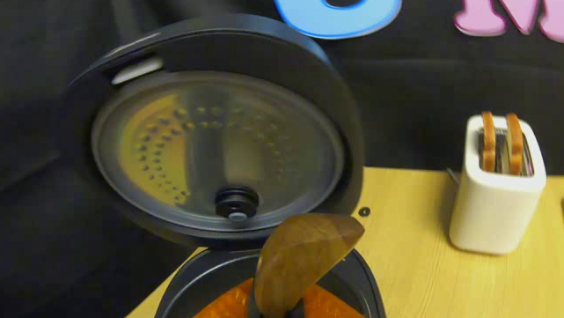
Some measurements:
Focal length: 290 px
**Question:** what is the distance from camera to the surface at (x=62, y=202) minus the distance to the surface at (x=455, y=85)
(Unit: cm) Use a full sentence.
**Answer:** The front-to-back separation from the surface at (x=455, y=85) back to the surface at (x=62, y=202) is 21.9 cm.

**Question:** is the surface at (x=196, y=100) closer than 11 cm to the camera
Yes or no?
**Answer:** No.

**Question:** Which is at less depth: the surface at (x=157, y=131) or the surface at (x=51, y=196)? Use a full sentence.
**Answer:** Of the surface at (x=157, y=131) and the surface at (x=51, y=196), the lower depth value goes to the surface at (x=157, y=131).

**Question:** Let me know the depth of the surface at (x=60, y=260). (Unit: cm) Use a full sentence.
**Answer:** The range from the camera to the surface at (x=60, y=260) is 73.8 cm.

